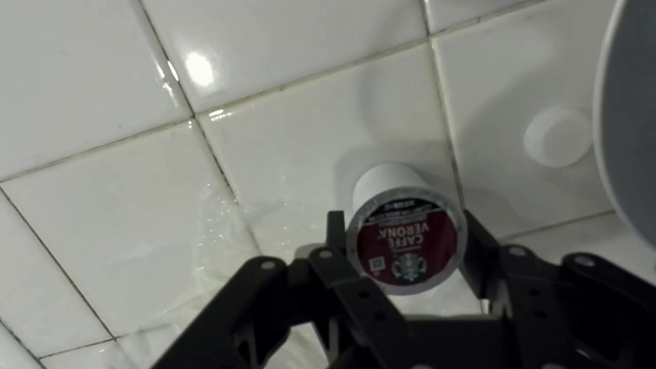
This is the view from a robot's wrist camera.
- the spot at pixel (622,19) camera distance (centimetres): 13
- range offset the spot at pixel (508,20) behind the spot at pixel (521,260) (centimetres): 4
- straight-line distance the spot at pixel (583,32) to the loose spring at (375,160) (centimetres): Not in this picture
